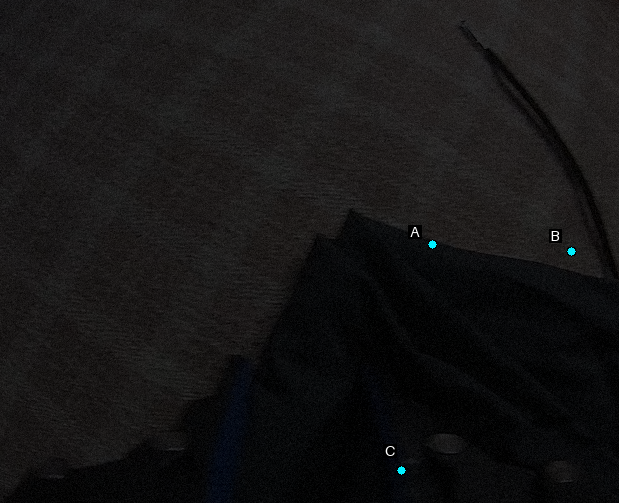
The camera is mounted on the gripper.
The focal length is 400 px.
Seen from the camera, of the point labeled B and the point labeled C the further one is the point labeled B.
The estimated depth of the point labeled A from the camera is 5 inches.
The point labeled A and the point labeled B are 3 inches apart.
